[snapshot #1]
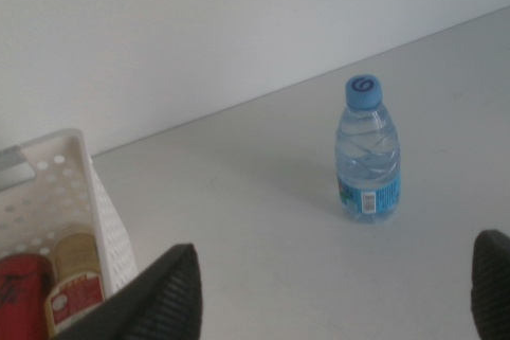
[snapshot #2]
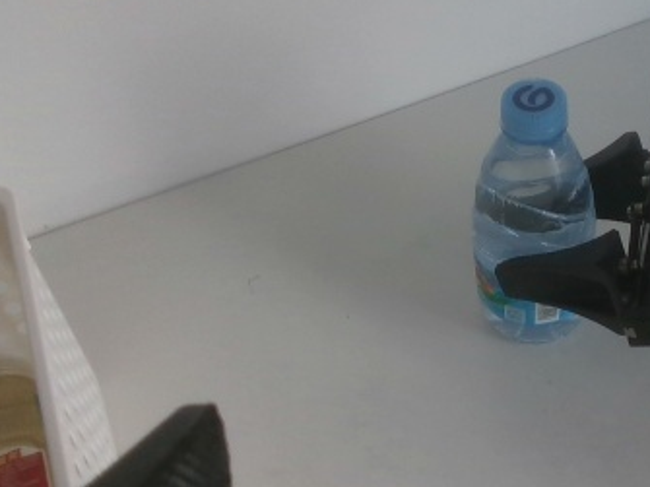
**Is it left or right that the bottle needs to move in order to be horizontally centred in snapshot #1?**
left

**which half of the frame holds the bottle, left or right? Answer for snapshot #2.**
right

